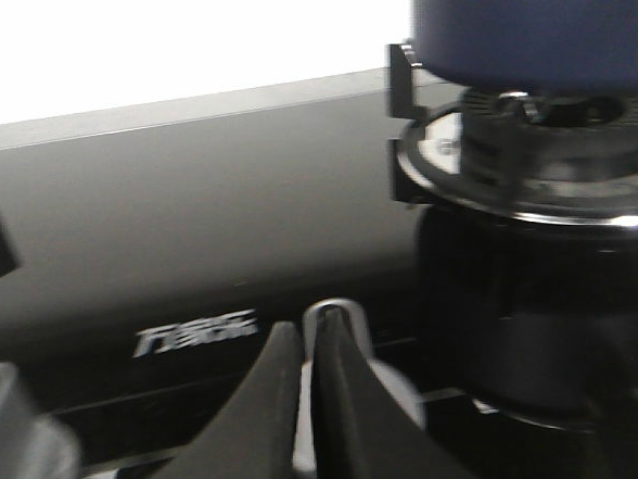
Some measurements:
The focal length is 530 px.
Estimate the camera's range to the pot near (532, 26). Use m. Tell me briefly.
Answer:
About 0.215 metres.
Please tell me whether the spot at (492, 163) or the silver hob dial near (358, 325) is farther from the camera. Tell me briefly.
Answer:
It would be the spot at (492, 163).
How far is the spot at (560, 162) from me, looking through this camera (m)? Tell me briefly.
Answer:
Its depth is about 0.260 metres.
